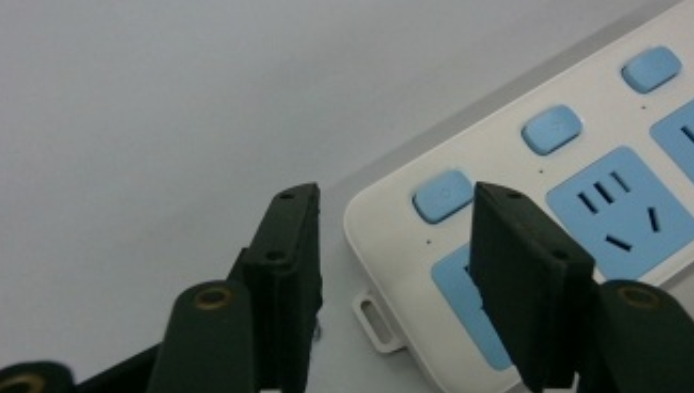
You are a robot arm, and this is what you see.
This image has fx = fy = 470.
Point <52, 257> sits 0.177 m from the camera.
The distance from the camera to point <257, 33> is 0.204 m.
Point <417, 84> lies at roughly 0.191 m from the camera.
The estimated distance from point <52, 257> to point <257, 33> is 0.122 m.
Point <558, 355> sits 0.073 m from the camera.
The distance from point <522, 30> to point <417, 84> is 0.053 m.
